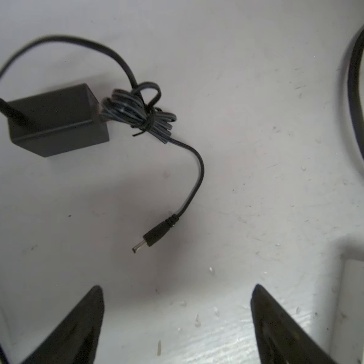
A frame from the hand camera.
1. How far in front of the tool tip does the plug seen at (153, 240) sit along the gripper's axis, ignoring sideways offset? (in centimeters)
4.4
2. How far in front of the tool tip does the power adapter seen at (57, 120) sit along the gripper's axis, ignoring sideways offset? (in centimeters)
6.4
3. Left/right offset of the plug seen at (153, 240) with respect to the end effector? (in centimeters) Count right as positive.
-1.3
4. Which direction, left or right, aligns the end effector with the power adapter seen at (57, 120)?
left
